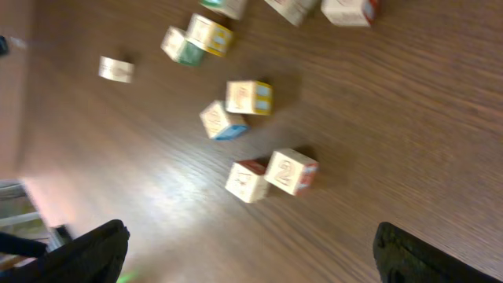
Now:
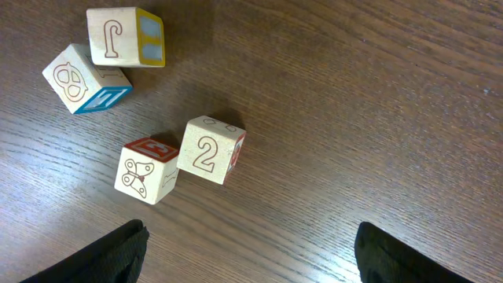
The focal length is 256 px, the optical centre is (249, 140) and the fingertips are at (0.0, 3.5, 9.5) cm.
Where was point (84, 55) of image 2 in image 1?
[223, 106]
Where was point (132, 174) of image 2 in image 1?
[237, 180]
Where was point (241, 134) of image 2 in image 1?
[312, 162]
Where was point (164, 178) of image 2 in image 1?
[257, 186]
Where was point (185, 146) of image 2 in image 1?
[271, 165]
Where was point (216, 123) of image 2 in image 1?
[294, 152]
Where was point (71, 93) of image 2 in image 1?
[212, 128]
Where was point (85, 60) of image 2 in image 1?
[223, 109]
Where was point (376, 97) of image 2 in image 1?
[425, 145]
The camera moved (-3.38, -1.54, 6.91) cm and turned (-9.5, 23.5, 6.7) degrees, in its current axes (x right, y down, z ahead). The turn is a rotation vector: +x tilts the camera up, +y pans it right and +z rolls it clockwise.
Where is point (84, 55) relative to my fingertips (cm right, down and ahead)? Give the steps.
In image 1: (223, 106)
Lens distortion: small, but the parallax is too slight for a reliable depth
Depth by eye ~ 14.9 cm
Right of the camera = (x - centre x) * depth / focal length = (84 - 249) * 14.9 / 256 = -9.6 cm
Down from the camera = (y - centre y) * depth / focal length = (55 - 140) * 14.9 / 256 = -4.9 cm
From the fingertips = (right, down, depth) - fingertips = (-9.6, -4.9, 14.9) - (0.0, 3.5, 9.5) = (-9.6, -8.4, 5.4) cm
Between the fingers? no
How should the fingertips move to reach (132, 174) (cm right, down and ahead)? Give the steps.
In image 1: (237, 180)
Lens distortion: small
With the camera's turn undone = (237, 180) rotated by (9.5, -23.5, -6.7) degrees = (127, 147)
Shift in y = 147 - 174 = -27 px
Pixels from centre = 147 - 140 = 7 px
Depth = (focal length * move down - pixels from centre * move ahead) / shift = (256 * (-1.54) - 7 * 6.91) / (-27) = (-394.24 - 48.37) / (-27) = -442.61 / (-27) = 16.4 cm
Right of the camera = (x - centre x) * depth / focal length = (132 - 249) * 16.4 / 256 = -7.5 cm
Down from the camera = (y - centre y) * depth / focal length = (174 - 140) * 16.4 / 256 = 2.2 cm
From the fingertips = (right, down, depth) - fingertips = (-7.5, 2.2, 16.4) - (0.0, 3.5, 9.5) = (-7.5, -1.3, 6.9) cm
Between the fingers? no
